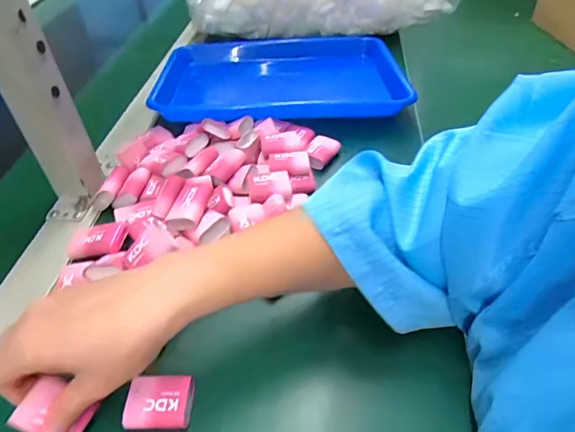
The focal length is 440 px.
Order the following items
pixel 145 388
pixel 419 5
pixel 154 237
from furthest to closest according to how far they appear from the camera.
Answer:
pixel 419 5 → pixel 154 237 → pixel 145 388

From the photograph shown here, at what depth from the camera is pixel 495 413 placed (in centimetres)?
25.1

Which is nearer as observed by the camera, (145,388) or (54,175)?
(145,388)

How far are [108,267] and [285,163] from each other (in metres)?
0.202

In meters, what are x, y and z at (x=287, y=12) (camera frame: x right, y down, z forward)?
(-0.001, -0.331, 0.716)

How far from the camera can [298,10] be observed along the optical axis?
0.712 m

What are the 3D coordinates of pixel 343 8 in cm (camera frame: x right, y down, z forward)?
(8.9, -33.1, 70.0)

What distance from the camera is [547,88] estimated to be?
26.8 centimetres

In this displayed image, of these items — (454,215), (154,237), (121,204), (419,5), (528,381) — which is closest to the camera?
(528,381)

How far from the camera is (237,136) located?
516 mm

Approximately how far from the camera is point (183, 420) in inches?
11.52

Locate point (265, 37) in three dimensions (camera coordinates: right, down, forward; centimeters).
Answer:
(-3.7, -29.7, 72.9)

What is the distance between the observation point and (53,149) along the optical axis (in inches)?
16.94

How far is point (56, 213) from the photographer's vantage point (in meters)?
0.457

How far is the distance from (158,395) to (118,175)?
0.815 feet

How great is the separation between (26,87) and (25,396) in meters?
0.262

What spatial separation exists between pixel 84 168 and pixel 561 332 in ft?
1.416

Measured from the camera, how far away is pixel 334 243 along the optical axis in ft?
0.952

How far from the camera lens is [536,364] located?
230 millimetres

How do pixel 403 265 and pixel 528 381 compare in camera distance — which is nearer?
pixel 528 381

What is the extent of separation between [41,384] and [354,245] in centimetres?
21.4

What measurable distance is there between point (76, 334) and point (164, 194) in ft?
0.598
